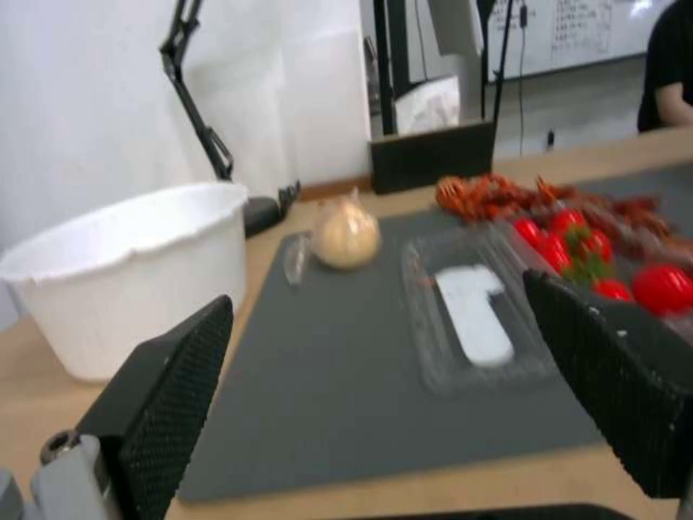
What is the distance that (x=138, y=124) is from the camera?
76.8 centimetres

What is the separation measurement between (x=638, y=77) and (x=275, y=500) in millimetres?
3366

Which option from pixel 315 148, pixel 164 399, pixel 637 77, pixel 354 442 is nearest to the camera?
pixel 164 399

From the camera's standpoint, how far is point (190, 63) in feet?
2.396

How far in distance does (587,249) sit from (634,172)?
34.4 centimetres

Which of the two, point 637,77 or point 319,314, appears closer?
point 319,314

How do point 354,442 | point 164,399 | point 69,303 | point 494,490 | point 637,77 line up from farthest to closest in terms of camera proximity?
1. point 637,77
2. point 69,303
3. point 354,442
4. point 494,490
5. point 164,399

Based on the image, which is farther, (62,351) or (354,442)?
(62,351)

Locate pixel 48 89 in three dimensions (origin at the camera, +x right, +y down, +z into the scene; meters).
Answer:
(-0.648, -0.282, 0.754)

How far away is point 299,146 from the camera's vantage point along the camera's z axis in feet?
2.365

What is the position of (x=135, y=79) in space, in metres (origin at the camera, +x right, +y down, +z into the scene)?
(-0.450, -0.294, 0.743)

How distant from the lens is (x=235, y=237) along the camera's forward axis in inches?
13.96

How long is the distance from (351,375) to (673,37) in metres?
2.050

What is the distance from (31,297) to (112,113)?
23.82 inches

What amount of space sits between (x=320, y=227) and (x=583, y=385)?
35.4 centimetres

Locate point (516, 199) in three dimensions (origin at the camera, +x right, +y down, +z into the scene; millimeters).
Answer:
(224, -62, 460)

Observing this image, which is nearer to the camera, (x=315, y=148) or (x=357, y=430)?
(x=357, y=430)

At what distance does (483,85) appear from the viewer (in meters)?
2.330

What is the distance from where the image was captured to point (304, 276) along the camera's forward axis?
434mm

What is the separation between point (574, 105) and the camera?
2.608 m

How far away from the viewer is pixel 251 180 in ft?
2.589

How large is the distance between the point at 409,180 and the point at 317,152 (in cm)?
19.5

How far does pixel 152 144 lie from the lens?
779mm
